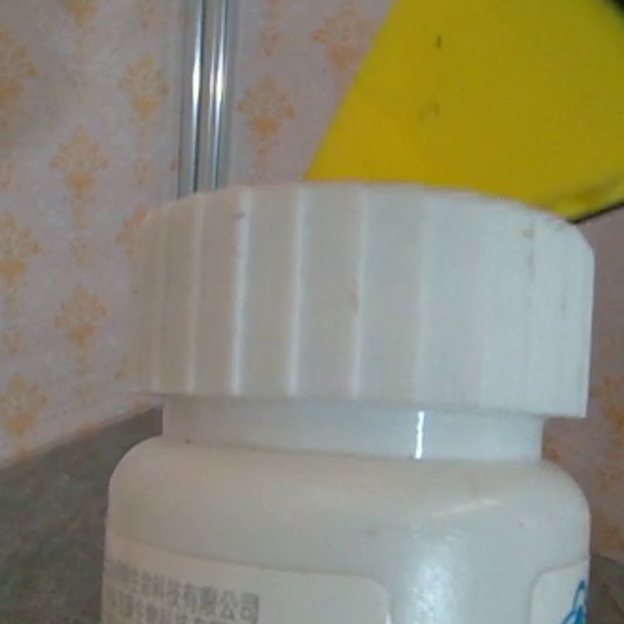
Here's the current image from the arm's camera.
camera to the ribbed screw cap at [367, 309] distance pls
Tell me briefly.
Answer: Somewhere near 2 in.
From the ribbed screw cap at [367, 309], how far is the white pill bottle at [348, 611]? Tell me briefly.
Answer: Estimated: 1 in.
